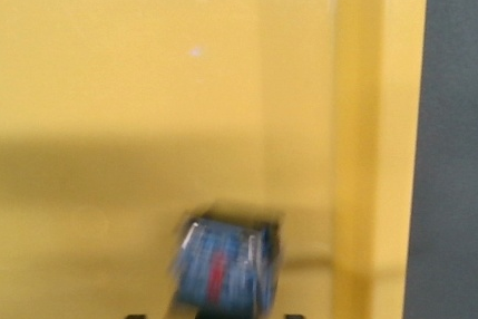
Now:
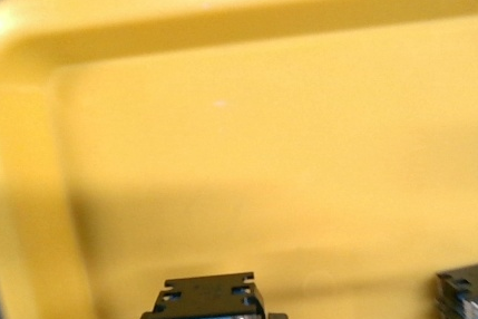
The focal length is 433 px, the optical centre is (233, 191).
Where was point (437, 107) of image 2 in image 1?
[206, 29]
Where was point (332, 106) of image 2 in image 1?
[85, 21]
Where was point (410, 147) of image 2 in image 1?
[178, 74]
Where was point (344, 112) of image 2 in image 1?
[100, 28]
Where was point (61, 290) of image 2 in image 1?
out of view
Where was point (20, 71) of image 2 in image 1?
out of view
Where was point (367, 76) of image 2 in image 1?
out of view
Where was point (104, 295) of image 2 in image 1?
out of view
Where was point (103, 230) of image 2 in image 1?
out of view
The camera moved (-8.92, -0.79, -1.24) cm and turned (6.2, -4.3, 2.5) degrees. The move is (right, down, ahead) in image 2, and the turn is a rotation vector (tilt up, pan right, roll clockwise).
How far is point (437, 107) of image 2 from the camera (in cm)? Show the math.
In image 1: (206, 29)
Lens distortion: small
Corrected for the turn = (206, 29) rotated by (-6.2, 4.3, -2.5) degrees = (233, 81)
Parallax in x = 233 − 437 = -204 px
Pixels from centre = 233 − 233 = 0 px
Depth = (focal length × move right − pixels from centre × move ahead) ÷ parallax = (433 × (-8.92) − 0 × (-1.24)) ÷ (-204) = (-3862.36 − 0) ÷ (-204) = -3862.36 ÷ (-204) = 18.9 cm
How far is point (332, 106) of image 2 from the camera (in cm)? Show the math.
In image 1: (85, 21)
Lens distortion: small
Corrected for the turn = (85, 21) rotated by (-6.2, 4.3, -2.5) degrees = (119, 82)
Parallax in x = 119 − 332 = -213 px
Pixels from centre = 119 − 233 = -114 px
Depth = (focal length × move right − pixels from centre × move ahead) ÷ parallax = (433 × (-8.92) − (-114) × (-1.24)) ÷ (-213) = (-3862.36 − 141.36) ÷ (-213) = -4003.72 ÷ (-213) = 18.8 cm
